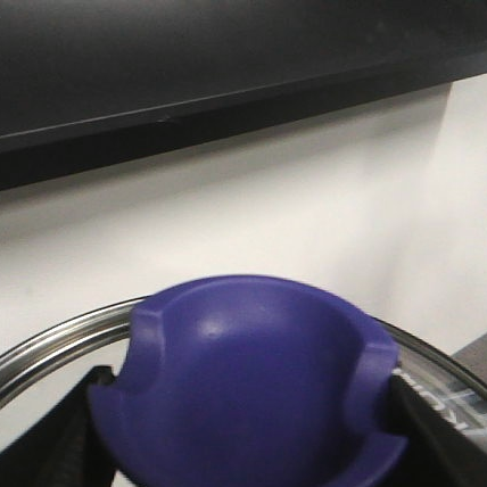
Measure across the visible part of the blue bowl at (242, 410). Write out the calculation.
Real span ≈ 5.5 cm
Edges: (91, 412), (387, 387)
Span in pixels = √((387 - 91)² + (412 - 387)²) = 297 px
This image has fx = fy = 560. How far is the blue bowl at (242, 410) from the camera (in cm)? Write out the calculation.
Depth = focal length · real span / span in pixels = 560 · 5.5 / 297 = 10.4 cm
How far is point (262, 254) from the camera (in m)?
0.40
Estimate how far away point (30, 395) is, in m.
0.28
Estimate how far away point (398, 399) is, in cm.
10.8
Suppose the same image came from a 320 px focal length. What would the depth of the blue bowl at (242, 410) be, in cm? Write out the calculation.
Depth = focal length · real span / span in pixels = 320 · 5.5 / 297 = 5.9 cm
